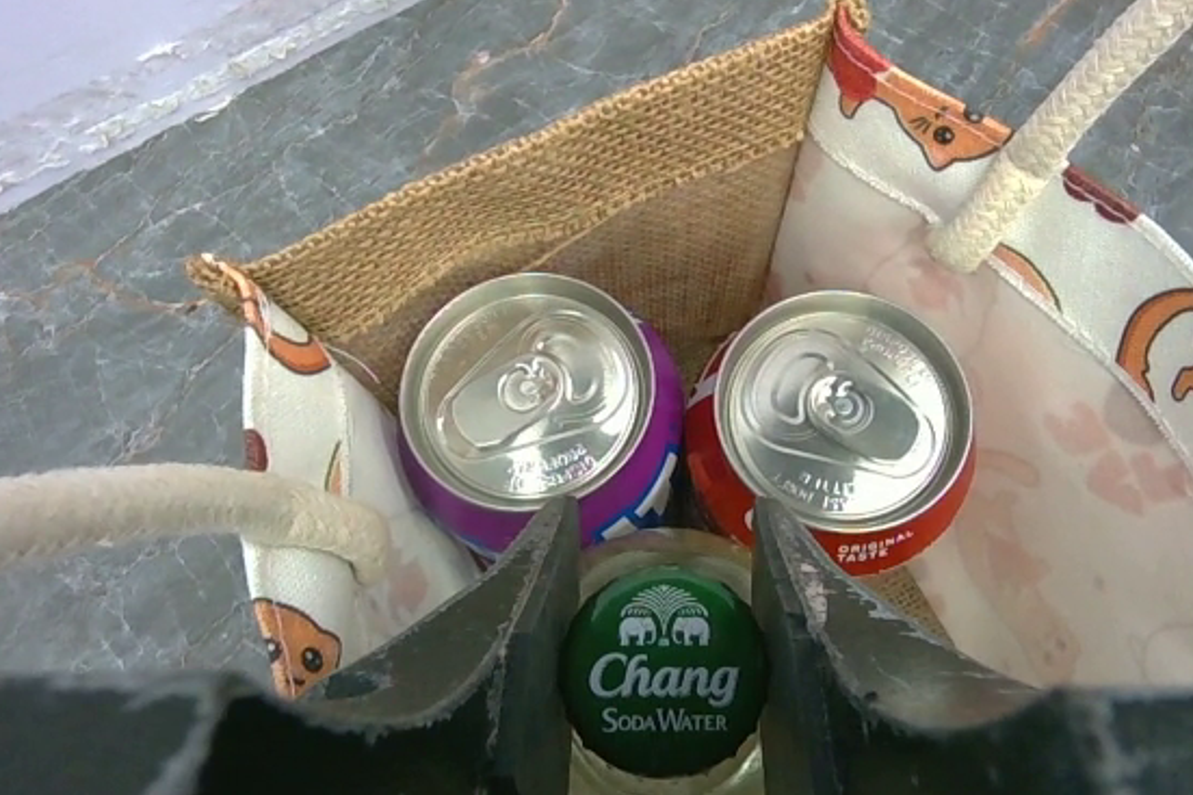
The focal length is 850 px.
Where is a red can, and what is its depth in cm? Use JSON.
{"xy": [830, 410], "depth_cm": 17.3}
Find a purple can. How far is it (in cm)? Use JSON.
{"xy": [542, 393], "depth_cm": 17.7}
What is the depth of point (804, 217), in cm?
21.2
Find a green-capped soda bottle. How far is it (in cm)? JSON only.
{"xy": [661, 670], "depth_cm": 10.6}
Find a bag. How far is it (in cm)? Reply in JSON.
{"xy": [1157, 529], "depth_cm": 17.9}
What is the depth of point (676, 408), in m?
0.186
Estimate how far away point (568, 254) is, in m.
0.190
